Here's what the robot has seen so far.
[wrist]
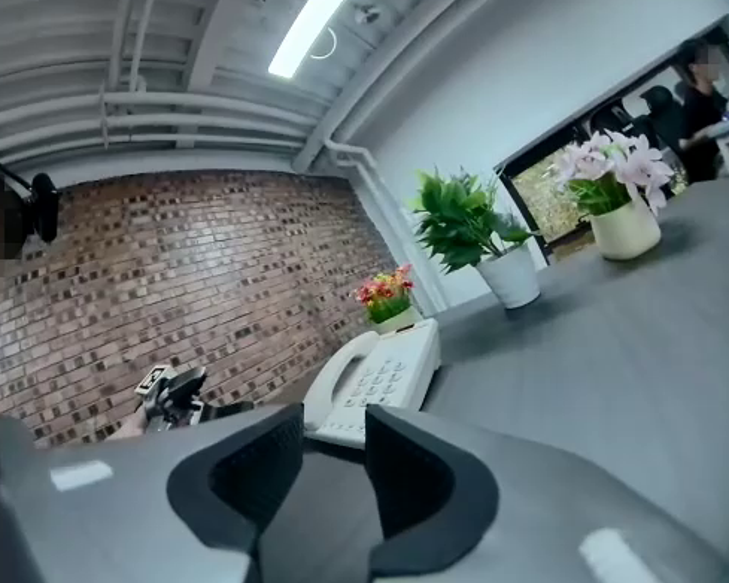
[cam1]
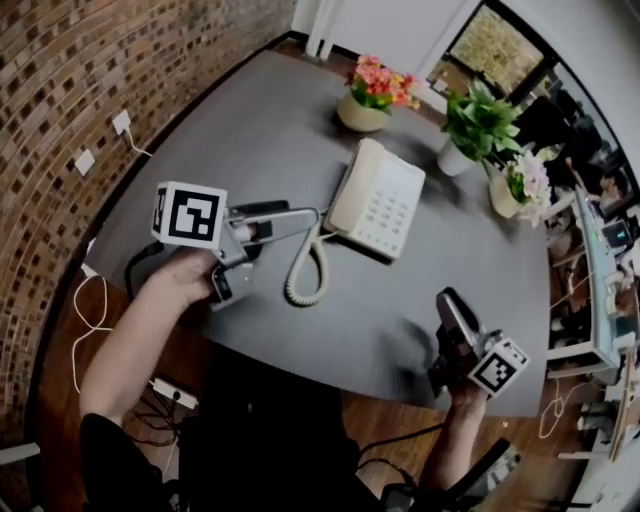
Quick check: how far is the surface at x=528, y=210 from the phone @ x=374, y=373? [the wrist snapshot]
2.46 metres
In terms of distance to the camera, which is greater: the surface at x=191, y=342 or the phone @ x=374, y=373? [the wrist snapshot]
The surface at x=191, y=342
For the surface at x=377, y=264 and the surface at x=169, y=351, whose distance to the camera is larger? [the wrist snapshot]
The surface at x=377, y=264
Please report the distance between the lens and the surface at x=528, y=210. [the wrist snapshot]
1.94 metres
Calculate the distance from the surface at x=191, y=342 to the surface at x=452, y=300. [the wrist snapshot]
2.21 metres
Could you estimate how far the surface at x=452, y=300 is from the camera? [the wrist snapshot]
2.22 metres
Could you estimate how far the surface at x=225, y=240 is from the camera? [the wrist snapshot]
1.36 metres
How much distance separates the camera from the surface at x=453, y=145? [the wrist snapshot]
1.92 metres
